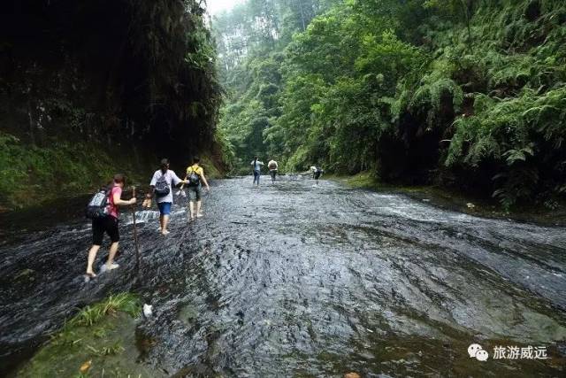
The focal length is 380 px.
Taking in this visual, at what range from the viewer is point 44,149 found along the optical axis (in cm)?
1433

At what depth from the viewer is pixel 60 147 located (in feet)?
49.6

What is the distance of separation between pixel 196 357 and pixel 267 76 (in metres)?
65.2

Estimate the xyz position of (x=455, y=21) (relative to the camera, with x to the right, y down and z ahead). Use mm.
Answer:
(10379, -10033, 22547)

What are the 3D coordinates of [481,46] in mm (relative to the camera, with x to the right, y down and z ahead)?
(8420, -6039, 15930)

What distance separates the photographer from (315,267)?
6.88 m

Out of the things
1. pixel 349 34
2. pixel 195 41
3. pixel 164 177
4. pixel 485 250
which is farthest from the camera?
pixel 349 34

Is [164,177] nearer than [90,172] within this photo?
Yes

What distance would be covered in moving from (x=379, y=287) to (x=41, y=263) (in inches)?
255

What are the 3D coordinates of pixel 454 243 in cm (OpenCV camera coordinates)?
(379, 120, 832)

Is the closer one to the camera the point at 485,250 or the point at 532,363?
the point at 532,363

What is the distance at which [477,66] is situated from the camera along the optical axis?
14.7 metres

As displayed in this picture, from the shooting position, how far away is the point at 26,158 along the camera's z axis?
13281 millimetres

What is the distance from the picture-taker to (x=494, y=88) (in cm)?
1384

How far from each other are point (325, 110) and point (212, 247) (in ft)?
46.9

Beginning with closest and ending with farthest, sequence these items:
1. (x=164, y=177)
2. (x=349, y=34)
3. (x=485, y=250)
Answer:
(x=485, y=250)
(x=164, y=177)
(x=349, y=34)

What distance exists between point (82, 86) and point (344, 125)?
12.4 metres

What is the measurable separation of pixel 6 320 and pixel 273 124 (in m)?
51.3

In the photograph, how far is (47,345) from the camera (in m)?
4.24

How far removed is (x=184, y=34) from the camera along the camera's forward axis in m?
17.7

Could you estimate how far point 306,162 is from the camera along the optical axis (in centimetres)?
4091

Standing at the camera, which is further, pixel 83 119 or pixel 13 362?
pixel 83 119

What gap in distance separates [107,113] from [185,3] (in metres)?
6.34
